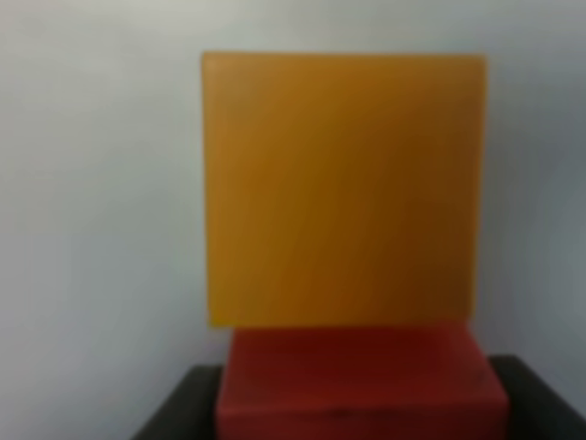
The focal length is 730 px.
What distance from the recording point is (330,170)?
105 mm

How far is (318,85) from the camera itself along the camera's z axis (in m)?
0.10

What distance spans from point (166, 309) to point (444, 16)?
7.9cm

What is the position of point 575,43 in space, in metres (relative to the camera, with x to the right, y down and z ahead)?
(0.054, -0.034, 0.139)

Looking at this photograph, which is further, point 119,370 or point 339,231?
point 119,370

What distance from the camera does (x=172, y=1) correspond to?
135 mm

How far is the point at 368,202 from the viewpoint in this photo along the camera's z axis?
4.20 inches

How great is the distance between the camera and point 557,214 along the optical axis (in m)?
0.15

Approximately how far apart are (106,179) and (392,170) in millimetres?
61

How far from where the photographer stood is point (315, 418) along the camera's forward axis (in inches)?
4.21

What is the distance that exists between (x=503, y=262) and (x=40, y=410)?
0.10 metres

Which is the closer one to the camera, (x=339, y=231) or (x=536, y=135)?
(x=339, y=231)

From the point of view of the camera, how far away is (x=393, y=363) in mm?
117

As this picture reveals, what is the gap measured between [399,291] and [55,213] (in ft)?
0.23

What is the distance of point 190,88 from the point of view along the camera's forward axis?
0.14m

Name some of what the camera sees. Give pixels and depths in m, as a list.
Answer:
- red block (360, 412): 0.107 m
- orange block (345, 191): 0.106 m

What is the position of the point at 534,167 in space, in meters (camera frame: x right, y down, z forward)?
(0.048, -0.010, 0.144)
